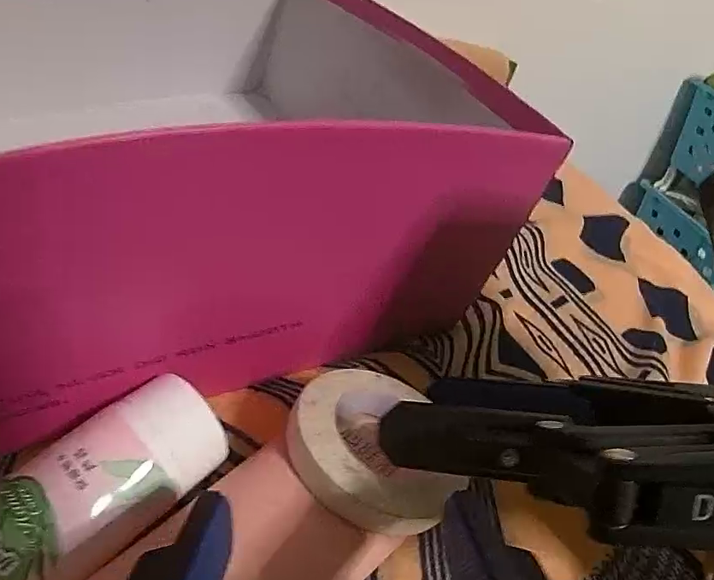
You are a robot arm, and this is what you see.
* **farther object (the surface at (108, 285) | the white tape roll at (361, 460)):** The white tape roll at (361, 460)
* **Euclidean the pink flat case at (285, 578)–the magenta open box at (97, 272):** 9 centimeters
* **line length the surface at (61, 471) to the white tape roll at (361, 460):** 8 centimeters
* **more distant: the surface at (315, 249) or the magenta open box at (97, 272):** The surface at (315, 249)
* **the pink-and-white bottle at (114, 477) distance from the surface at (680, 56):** 89 centimeters
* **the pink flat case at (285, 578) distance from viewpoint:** 12 centimeters
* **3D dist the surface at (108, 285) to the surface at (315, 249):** 6 centimeters
